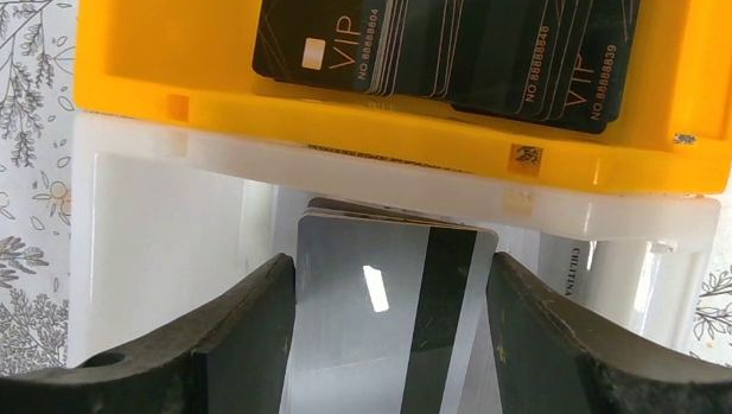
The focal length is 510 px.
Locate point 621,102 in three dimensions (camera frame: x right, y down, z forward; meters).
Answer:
(0.085, -0.035, 0.166)

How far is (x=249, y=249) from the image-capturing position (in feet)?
0.74

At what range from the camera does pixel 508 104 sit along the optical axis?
17.1 centimetres

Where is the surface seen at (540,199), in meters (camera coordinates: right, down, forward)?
(0.039, -0.002, 0.111)

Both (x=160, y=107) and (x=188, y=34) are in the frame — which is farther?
(x=188, y=34)

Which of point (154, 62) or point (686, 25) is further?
point (154, 62)

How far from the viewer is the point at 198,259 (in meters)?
0.20

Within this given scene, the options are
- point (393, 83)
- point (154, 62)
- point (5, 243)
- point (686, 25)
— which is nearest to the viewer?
point (686, 25)

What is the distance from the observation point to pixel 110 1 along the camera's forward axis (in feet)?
0.46

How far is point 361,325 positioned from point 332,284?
0.052 feet

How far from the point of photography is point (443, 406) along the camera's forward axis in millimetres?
161

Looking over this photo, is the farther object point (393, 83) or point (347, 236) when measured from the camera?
point (393, 83)

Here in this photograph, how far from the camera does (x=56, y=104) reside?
0.25 m

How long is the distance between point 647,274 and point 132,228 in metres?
0.15

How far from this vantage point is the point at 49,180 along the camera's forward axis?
0.26 m

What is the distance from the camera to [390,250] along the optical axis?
144mm

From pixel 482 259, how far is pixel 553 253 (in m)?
0.06

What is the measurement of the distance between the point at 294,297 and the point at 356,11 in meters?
0.11

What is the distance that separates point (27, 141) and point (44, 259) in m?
0.06

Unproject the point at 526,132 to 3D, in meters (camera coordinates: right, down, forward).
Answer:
(0.054, -0.025, 0.170)

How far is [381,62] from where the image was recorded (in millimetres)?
184

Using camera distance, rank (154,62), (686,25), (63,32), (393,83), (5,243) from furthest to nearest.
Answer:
(5,243)
(63,32)
(393,83)
(154,62)
(686,25)
